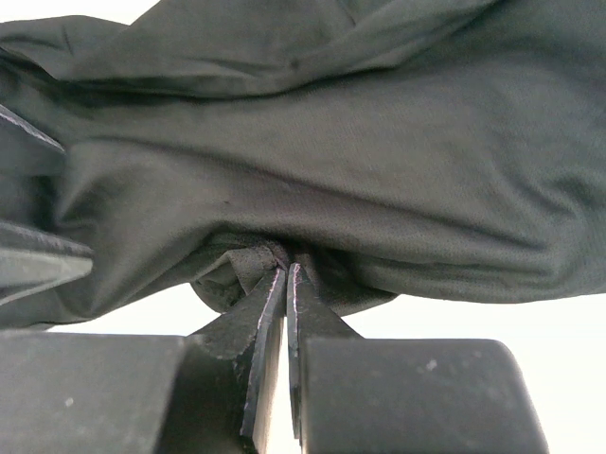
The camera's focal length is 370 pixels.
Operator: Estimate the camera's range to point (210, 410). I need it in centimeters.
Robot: ~4 cm
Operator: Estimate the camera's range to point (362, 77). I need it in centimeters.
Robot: ~21 cm
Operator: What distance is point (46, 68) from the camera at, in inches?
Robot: ~9 in
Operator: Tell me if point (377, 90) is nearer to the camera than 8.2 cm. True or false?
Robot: False
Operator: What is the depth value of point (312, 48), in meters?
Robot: ~0.21 m
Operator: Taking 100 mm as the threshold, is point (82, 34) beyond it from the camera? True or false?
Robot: True
